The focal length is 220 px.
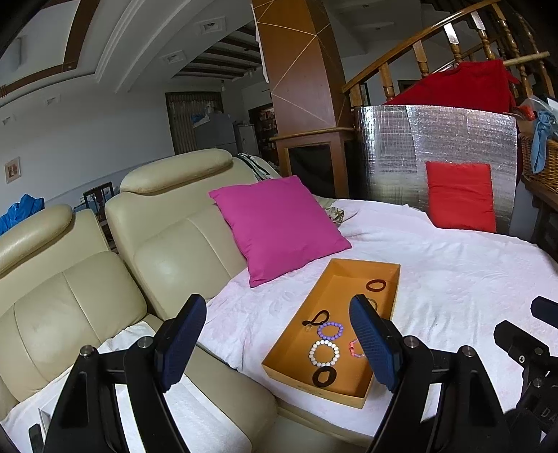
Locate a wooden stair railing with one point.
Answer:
(420, 53)

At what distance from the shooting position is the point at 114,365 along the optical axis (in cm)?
5.8

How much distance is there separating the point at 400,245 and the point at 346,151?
63.7 cm

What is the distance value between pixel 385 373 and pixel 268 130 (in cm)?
541.8

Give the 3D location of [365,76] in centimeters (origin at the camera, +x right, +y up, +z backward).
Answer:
(52.1, 90.8, -103.8)

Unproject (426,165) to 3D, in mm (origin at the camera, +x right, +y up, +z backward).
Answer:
(815, 351, -998)

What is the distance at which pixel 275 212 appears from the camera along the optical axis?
0.732 meters

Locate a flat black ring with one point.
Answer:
[323,376]

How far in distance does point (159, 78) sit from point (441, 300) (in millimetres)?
4709

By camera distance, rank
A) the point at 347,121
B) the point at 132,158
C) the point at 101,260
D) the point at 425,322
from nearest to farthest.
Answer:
the point at 425,322, the point at 101,260, the point at 347,121, the point at 132,158

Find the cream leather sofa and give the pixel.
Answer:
(60,305)

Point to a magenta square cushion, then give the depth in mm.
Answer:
[280,225], 710 mm

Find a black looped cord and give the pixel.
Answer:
(315, 319)

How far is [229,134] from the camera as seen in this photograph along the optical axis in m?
4.324

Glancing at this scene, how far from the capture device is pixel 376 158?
1174 mm

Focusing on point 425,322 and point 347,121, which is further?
point 347,121

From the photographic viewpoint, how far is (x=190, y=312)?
3.78 inches

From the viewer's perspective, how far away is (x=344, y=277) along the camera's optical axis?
59.8 centimetres

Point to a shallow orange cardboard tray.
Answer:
(388, 279)

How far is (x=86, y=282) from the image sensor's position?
19.71 inches

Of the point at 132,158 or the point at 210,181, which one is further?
the point at 132,158

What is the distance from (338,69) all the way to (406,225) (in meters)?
1.021

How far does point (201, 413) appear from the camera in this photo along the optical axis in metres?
0.281
